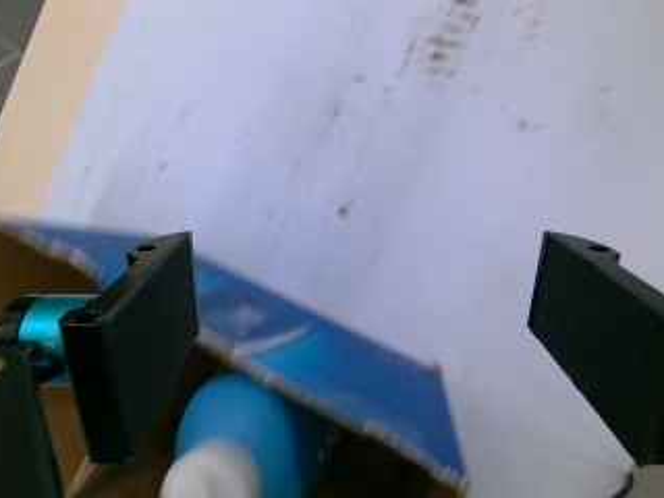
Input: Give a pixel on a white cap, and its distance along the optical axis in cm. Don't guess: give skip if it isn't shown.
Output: (214, 474), 15.7 centimetres
